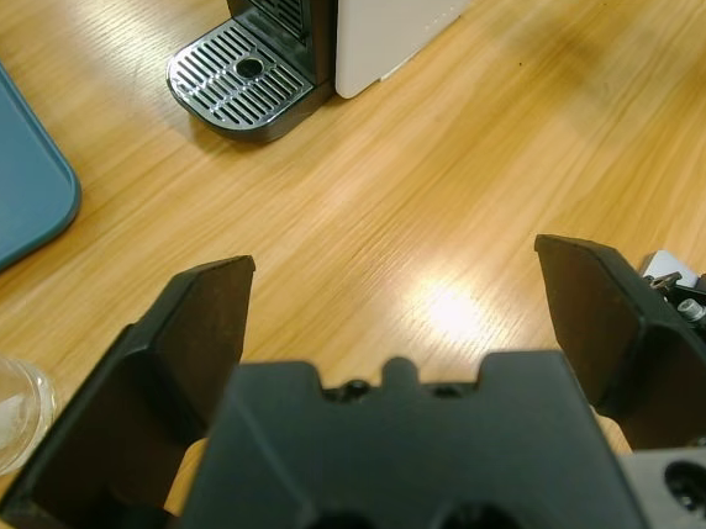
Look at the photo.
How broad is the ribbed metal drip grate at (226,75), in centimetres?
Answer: 7.8 centimetres
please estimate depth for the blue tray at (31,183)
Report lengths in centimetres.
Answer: 23.1 centimetres
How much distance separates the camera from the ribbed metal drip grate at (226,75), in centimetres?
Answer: 25.3 centimetres
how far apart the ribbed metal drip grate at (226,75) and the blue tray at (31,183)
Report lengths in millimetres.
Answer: 144 millimetres
